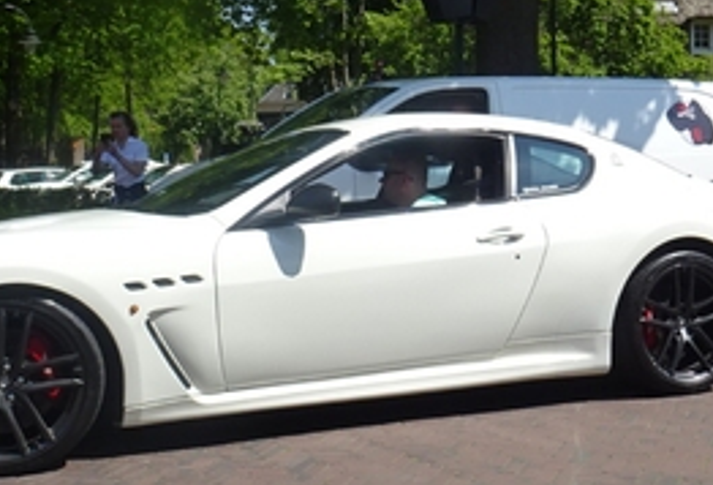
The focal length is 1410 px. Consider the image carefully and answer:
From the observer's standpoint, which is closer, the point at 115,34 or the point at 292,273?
the point at 292,273

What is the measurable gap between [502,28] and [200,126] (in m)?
65.0

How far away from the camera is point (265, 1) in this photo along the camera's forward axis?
24.0 m

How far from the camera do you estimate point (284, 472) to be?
5868 millimetres

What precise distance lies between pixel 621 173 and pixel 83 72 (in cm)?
3859

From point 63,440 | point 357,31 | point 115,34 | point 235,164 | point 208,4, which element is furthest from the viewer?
point 357,31

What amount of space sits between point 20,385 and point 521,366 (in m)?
2.35

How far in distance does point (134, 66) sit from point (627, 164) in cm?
3214

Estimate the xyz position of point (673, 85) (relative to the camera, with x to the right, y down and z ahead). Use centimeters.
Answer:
(250, -123, 1094)

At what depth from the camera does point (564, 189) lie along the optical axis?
7027 mm

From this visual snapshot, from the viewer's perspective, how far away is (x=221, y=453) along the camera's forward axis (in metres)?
6.27

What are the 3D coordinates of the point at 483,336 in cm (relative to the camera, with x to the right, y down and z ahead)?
(60, 45, 676)

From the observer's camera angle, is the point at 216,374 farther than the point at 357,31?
No

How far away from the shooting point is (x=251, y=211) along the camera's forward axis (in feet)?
20.8

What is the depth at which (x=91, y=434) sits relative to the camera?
660 centimetres

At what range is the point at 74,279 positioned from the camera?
596cm

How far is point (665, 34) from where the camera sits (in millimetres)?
39707

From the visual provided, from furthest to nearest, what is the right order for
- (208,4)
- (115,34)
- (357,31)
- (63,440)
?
(357,31)
(115,34)
(208,4)
(63,440)

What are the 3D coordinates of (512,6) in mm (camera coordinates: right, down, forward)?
(1596, -2406, 14268)

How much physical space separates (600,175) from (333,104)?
151 inches

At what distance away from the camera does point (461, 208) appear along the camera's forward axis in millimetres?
6757

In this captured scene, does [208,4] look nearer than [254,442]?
No

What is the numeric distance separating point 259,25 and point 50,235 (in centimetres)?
2070
